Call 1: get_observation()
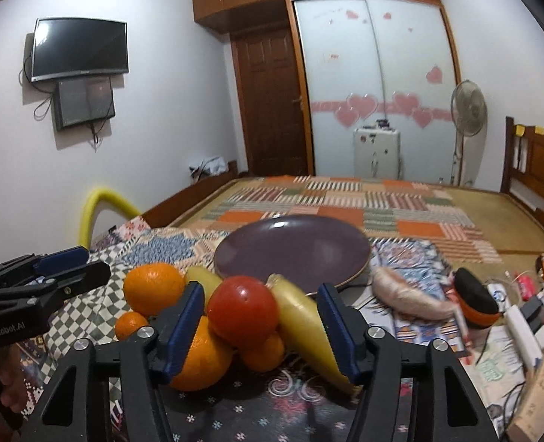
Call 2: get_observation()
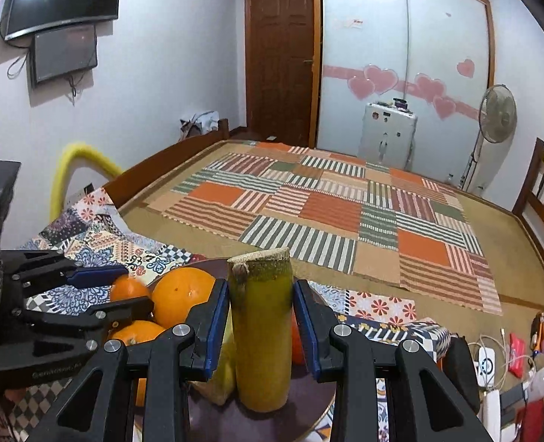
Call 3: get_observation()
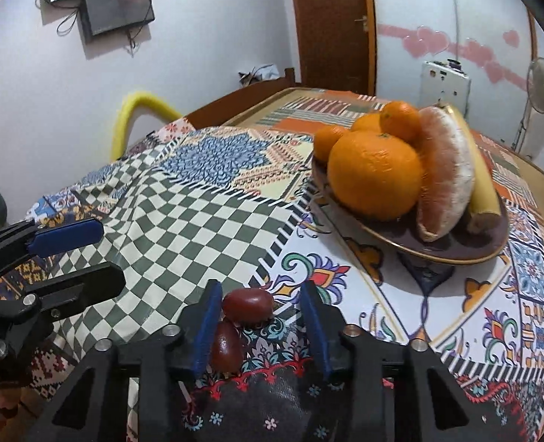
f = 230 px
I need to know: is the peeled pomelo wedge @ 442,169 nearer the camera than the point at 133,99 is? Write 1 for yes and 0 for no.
1
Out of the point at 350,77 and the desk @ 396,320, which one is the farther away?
the point at 350,77
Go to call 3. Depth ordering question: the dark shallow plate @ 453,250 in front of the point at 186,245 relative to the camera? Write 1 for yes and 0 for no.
1
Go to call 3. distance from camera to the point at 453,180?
0.11 m
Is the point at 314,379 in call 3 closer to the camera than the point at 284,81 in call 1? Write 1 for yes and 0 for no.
1
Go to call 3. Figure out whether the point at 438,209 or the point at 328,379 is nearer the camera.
the point at 328,379
